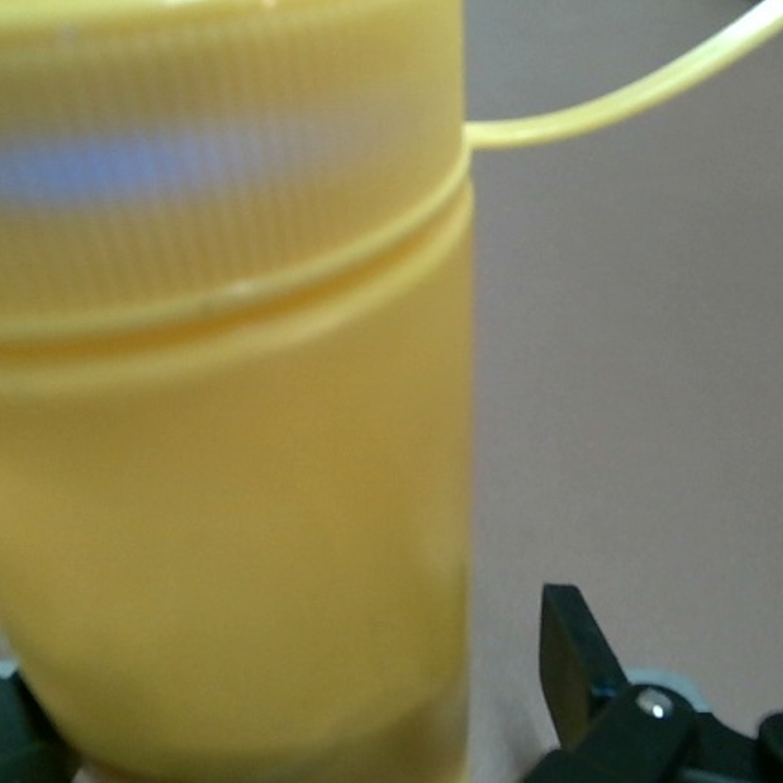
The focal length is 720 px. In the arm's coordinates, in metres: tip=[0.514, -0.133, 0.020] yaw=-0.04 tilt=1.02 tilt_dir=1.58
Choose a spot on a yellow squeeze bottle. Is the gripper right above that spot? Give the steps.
Yellow squeeze bottle: at (134, 190)
Where the gripper would land: (345, 602)
Offset right in the image ≈ -0.008 m
Offset up in the image ≈ -0.021 m (as if seen from straight overhead; perspective puts the point's pixel above the landing spot)
Image right, in the arm's axes = (cos(yaw), sin(yaw)) = (cos(-0.04), sin(-0.04)) = (0.999, -0.040)
Image up, in the arm's axes = (-sin(yaw), cos(yaw)) = (0.040, 0.999)
Move = offset right × image right + offset up × image up = -0.008 × (0.999, -0.040) + (-0.021) × (0.040, 0.999) = (-0.009, -0.021) m
New position = tip + move = (0.514, -0.133) + (-0.009, -0.021) = (0.505, -0.154) m
Length of the move = √((-0.009)² + (-0.021)²) = 0.023 m
Lined up (within 0.02 m)? 0.023 ≥ 0.02, so no
